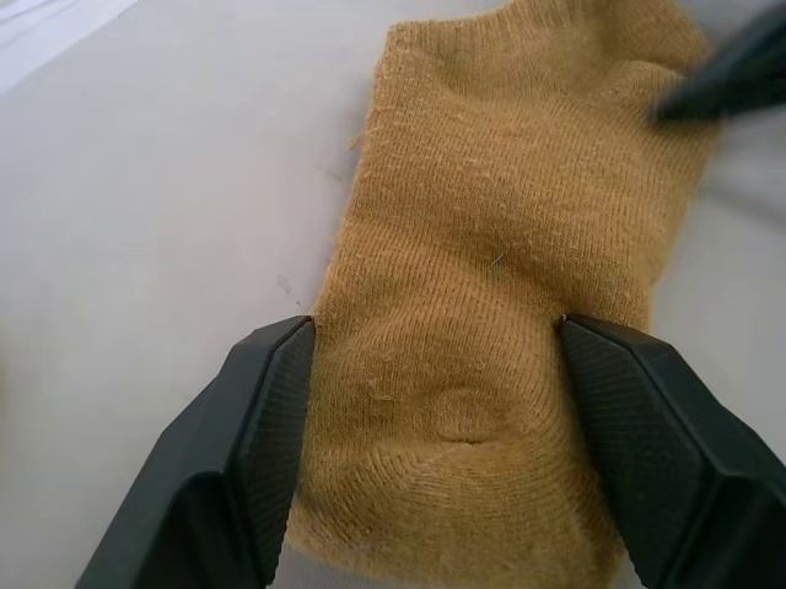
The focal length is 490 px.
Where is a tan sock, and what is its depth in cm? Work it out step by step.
Location: (520, 199)
Edge pixels: (337, 248), (646, 316)
Size in the image = √((646 - 337)² + (316 - 248)²) = 316 px
True size ≈ 6.7 cm
Distance = focal length × true size / size in the image = 490 × 6.7 / 316 = 10.4 cm
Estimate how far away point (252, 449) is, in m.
0.06
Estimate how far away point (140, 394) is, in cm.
10.3
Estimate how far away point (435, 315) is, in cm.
9.7
